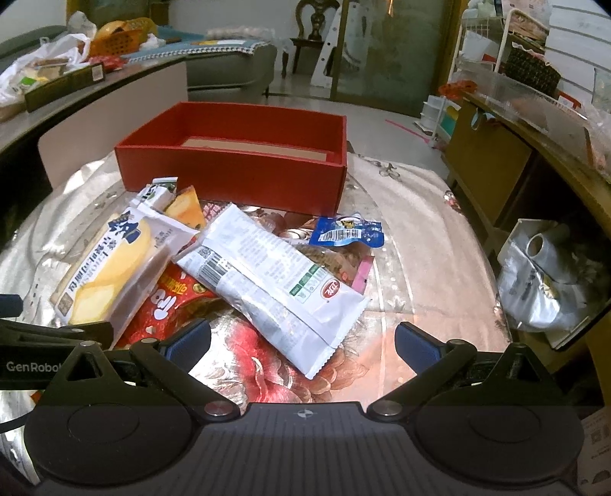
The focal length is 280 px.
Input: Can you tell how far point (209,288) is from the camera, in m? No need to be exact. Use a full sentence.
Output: Point (209,288) is at a depth of 0.20 metres.
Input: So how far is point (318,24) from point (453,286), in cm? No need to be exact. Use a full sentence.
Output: Taking depth into account, point (318,24) and point (453,286) are 304 centimetres apart.
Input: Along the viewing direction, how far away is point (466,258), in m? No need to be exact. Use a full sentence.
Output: From the viewpoint of this photo, point (466,258) is 0.31 metres away.
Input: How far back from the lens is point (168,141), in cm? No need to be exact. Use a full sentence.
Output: From the lens, point (168,141) is about 39 centimetres away.
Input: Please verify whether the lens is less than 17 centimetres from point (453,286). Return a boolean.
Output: false
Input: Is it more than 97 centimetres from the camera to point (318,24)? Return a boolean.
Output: true
